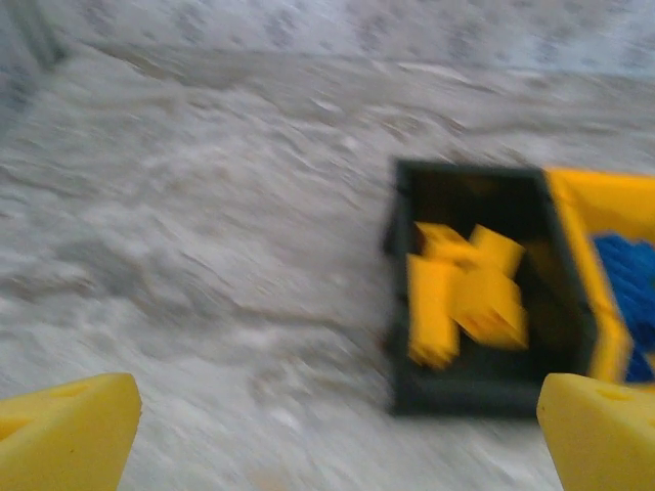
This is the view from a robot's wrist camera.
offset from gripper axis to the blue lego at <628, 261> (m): right: 0.226 / down: 0.071
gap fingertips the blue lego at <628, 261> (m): 0.314
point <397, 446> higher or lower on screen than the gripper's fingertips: lower
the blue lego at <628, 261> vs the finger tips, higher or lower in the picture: higher
